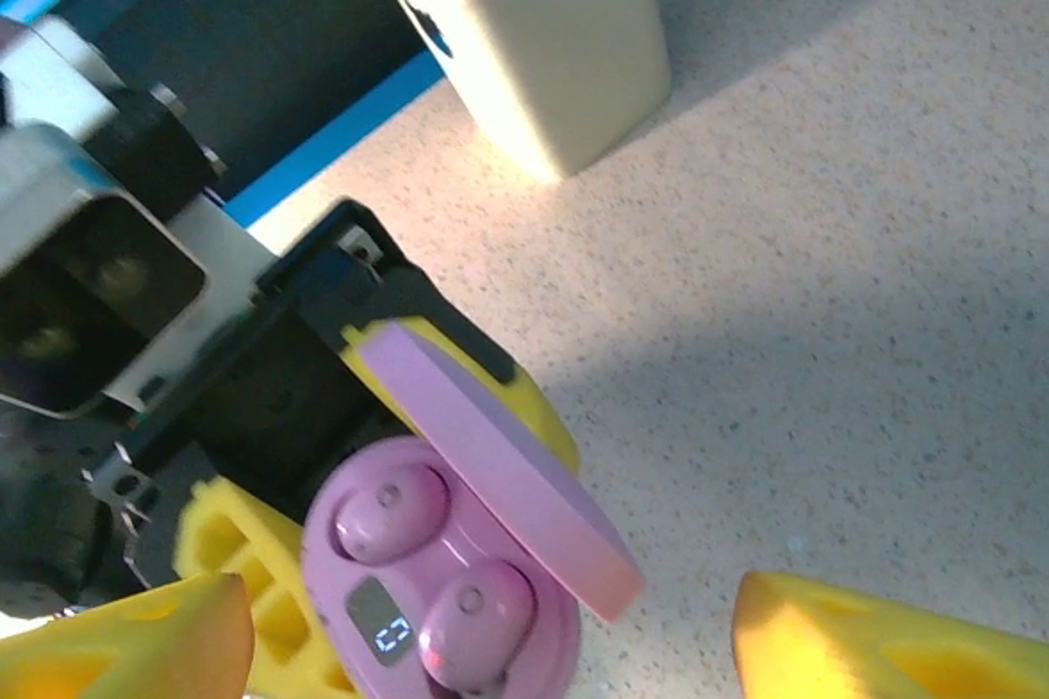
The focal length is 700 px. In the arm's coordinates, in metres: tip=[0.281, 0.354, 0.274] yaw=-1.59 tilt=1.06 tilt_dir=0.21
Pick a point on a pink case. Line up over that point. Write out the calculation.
Pink case: pixel (523, 512)
Where the gripper would land: (546, 636)
Gap right in the image ≈ 0.008 m, after correcting for the viewing angle (in raw pixels, the point is left of the landing spot)
Gap up in the image ≈ 0.010 m
Image right, in the arm's axes = (cos(yaw), sin(yaw)) = (cos(-1.59), sin(-1.59)) = (-0.019, -1.000)
Image up, in the arm's axes = (-sin(yaw), cos(yaw)) = (1.000, -0.019)
Move = gap right × image right + gap up × image up = 0.008 × (-0.019, -1.000) + 0.010 × (1.000, -0.019) = (0.010, -0.008) m
Target = tip + move = (0.281, 0.354) + (0.010, -0.008) = (0.291, 0.346) m
Distance to move = √(0.010² + (-0.008)²) = 0.013 m
Lined up to begin with (within 0.02 m)? 0.013 < 0.02, so yes
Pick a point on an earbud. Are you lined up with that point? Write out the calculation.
Earbud: pixel (396, 512)
Where the gripper would land: (546, 636)
Gap right in the image ≈ -0.024 m
Gap up in the image ≈ 0.022 m
Image right, in the arm's axes = (cos(yaw), sin(yaw)) = (cos(-1.59), sin(-1.59)) = (-0.019, -1.000)
Image up, in the arm's axes = (-sin(yaw), cos(yaw)) = (1.000, -0.019)
Move = gap right × image right + gap up × image up = -0.024 × (-0.019, -1.000) + 0.022 × (1.000, -0.019) = (0.022, 0.024) m
Target = tip + move = (0.281, 0.354) + (0.022, 0.024) = (0.303, 0.378) m
Distance to move = √(0.022² + 0.024²) = 0.033 m
Lined up (within 0.02 m)? 0.033 ≥ 0.02, so no
